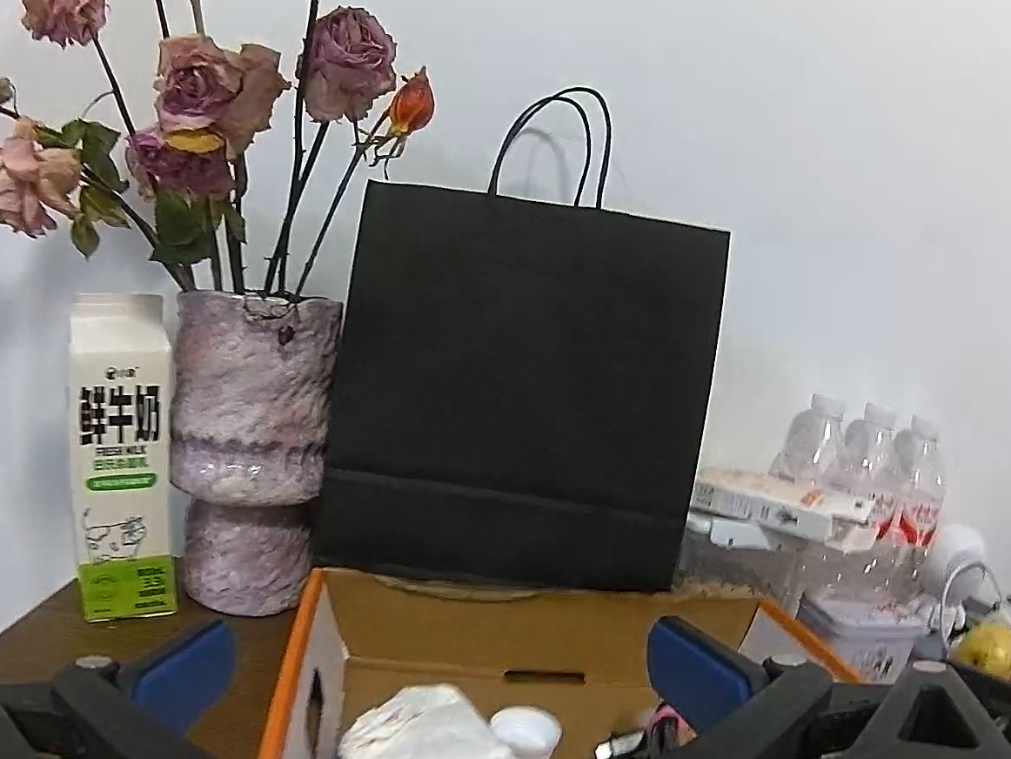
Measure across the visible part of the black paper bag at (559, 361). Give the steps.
Physical size ≈ 24.9 cm
Edges: (342, 335), (711, 380)
Size in the image = √((711 − 342)² + (380 − 335)²) = 372 px
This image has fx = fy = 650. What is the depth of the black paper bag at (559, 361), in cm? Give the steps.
Depth = focal length × physical size ÷ size in the image = 650 × 24.9 ÷ 372 = 43.5 cm
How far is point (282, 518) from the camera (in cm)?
46.9
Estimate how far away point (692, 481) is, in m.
0.42
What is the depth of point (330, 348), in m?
0.45
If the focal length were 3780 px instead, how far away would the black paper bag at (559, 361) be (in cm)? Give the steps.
Depth = focal length × physical size ÷ size in the image = 3780 × 24.9 ÷ 372 = 253.0 cm
